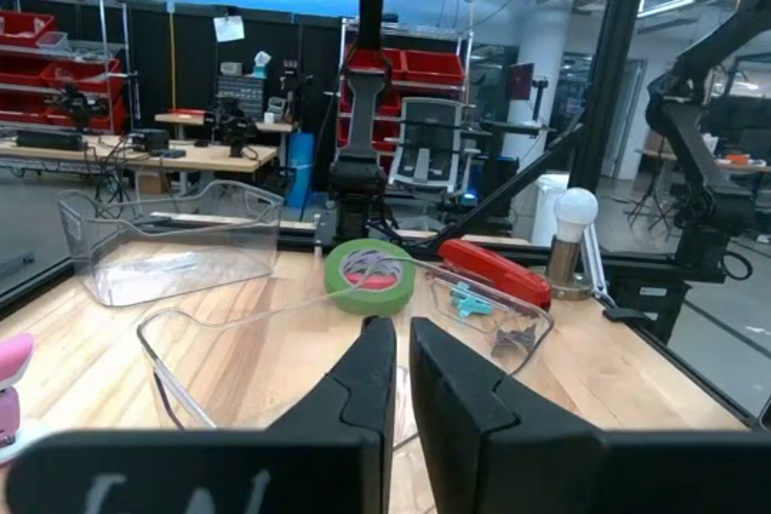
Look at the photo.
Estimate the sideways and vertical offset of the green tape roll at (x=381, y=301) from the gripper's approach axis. right 1 centimetre, down 17 centimetres
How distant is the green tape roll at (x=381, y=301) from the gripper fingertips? about 43 centimetres
